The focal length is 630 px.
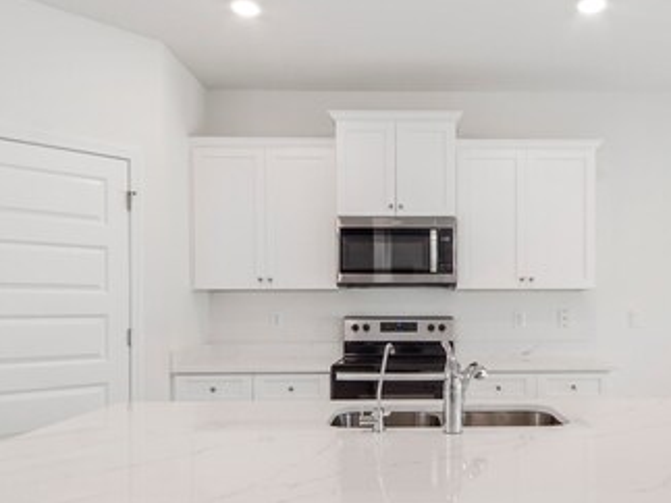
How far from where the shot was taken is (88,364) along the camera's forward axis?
3309mm

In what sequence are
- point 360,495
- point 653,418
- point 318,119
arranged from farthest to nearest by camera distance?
point 318,119
point 653,418
point 360,495

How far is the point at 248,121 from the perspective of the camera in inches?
170

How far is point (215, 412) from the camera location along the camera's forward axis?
6.86 feet

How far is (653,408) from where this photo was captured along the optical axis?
6.36 feet

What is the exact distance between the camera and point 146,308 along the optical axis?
3534mm

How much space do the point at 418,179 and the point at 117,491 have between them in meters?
2.81

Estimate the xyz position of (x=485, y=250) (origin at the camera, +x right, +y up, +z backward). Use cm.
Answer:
(94, 1, -381)

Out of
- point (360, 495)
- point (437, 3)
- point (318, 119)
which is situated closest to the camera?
point (360, 495)

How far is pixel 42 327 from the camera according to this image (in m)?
3.19

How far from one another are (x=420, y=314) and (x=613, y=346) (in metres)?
1.32

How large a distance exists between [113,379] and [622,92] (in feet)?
11.7

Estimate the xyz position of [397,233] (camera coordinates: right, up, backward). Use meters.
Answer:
(0.39, 0.10, -3.74)

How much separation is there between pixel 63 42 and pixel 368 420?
2.46m

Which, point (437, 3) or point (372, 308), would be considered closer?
point (437, 3)

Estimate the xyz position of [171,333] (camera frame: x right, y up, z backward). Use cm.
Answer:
(-91, -47, -373)

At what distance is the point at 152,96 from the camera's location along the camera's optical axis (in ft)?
11.8

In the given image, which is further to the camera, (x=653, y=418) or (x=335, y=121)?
(x=335, y=121)

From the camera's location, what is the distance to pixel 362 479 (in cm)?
130

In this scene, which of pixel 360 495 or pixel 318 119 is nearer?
pixel 360 495

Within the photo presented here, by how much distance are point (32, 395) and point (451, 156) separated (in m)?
2.52

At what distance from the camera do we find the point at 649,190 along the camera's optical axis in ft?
13.1

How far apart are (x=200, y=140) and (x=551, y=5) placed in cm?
219
